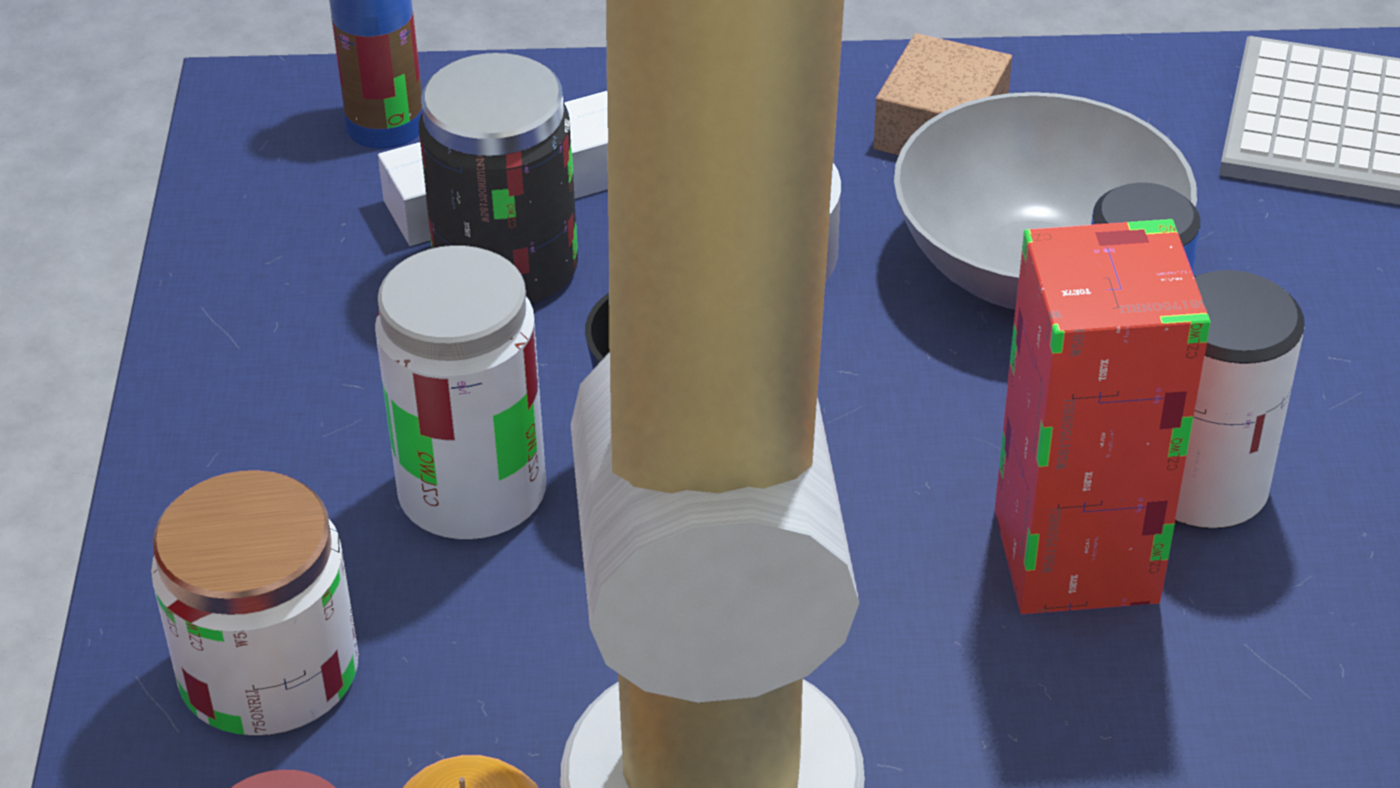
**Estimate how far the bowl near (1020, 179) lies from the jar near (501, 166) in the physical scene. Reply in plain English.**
My estimate is 1.0 feet.

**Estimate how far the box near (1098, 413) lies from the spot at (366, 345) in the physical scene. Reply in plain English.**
My estimate is 1.4 feet.

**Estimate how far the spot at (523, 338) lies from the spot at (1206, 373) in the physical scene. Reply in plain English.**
My estimate is 1.1 feet.

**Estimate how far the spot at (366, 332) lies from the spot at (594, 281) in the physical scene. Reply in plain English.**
My estimate is 0.4 feet.

